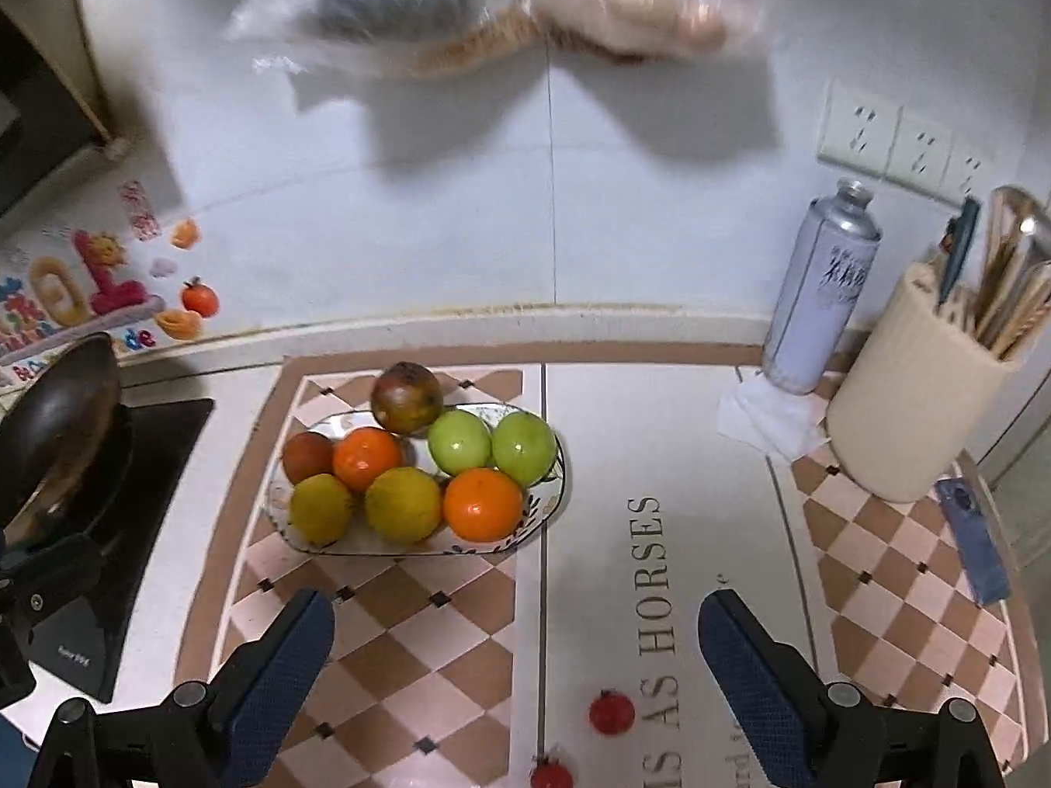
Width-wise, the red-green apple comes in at 6 centimeters.
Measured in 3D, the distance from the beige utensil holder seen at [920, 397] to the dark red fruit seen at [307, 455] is 55 centimeters.
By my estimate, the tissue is 45 centimeters from the camera.
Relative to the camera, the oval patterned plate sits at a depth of 40 centimeters.
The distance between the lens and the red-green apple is 40 centimeters.
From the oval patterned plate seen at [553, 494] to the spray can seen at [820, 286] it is 33 centimeters.
